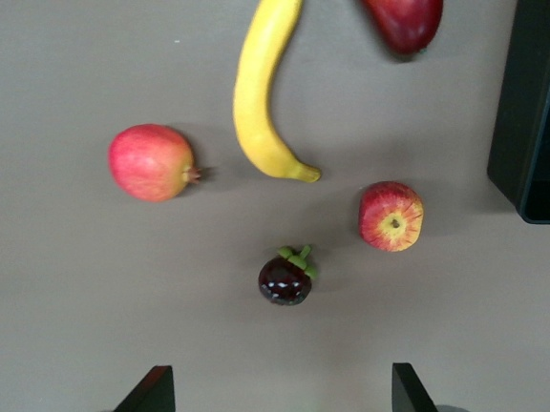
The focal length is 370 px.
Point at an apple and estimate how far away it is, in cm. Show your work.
Pixel: (391, 212)
Edges: (388, 251), (393, 181)
Size in pixels = sqrt((393 - 388)^2 + (251 - 181)^2) = 70 px
Actual size: about 7.0 cm
Distance from the camera = focal length * actual size / size in pixels = 370 * 7.0 / 70 = 37.0 cm
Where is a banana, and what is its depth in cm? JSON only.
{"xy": [274, 19], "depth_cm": 31.7}
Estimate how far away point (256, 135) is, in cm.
35.9
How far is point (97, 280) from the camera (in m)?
0.478
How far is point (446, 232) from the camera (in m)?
0.430
